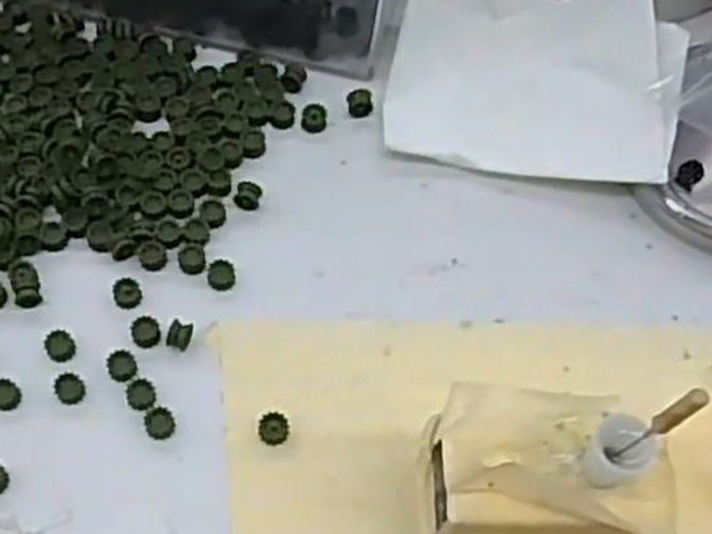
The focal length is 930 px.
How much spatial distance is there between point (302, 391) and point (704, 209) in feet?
0.475

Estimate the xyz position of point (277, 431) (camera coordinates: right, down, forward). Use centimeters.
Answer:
(-2.3, 4.7, 26.3)

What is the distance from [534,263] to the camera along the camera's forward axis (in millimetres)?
301

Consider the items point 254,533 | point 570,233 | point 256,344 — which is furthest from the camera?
point 570,233

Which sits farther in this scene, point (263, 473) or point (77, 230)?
point (77, 230)

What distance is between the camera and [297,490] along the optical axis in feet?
0.846

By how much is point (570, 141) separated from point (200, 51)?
0.128 metres

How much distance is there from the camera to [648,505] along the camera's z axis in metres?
0.231

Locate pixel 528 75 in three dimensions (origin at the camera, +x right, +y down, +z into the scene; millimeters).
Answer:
(55, -62, 324)

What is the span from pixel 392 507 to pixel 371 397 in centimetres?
3.3

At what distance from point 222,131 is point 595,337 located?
0.135 m

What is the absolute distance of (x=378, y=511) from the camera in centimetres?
25.7

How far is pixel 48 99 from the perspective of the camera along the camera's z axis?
312 mm

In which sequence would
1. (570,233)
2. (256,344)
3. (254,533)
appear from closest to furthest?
(254,533) → (256,344) → (570,233)

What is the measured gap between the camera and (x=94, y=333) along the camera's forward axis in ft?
0.902

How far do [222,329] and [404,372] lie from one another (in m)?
0.056

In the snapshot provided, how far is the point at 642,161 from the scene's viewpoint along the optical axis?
0.309 metres

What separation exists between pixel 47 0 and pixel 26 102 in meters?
0.046

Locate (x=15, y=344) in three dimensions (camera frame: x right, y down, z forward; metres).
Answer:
(-0.103, 0.023, 0.271)

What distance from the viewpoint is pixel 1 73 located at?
315 millimetres

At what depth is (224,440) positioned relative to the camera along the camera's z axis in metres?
0.263

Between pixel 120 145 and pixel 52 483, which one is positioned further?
pixel 120 145

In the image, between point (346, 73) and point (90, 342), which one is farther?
point (346, 73)
